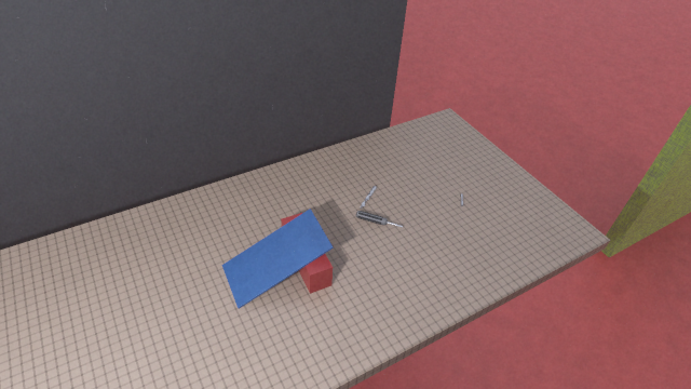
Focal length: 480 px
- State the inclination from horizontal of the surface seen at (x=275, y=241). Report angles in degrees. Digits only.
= 24
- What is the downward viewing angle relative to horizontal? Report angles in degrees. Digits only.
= 44
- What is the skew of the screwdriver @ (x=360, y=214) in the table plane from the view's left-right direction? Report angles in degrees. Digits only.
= 19
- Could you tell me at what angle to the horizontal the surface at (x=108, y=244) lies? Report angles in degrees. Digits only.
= 0
